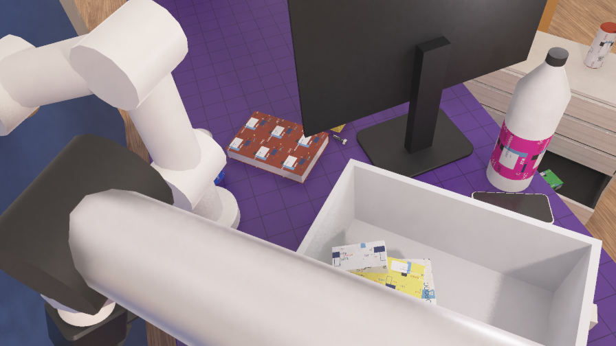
Identify the one closer to the camera: the book at [277, 147] or the surface at [3, 309].
the surface at [3, 309]
whats closer to the camera the box at [361, 257] or the surface at [85, 51]
the surface at [85, 51]
Depth of the bottle at [530, 123] from the viewer? In mm, please.
803 mm
Which sits in front relative to the camera, the monitor at [402, 66] or the surface at [137, 191]?
the surface at [137, 191]
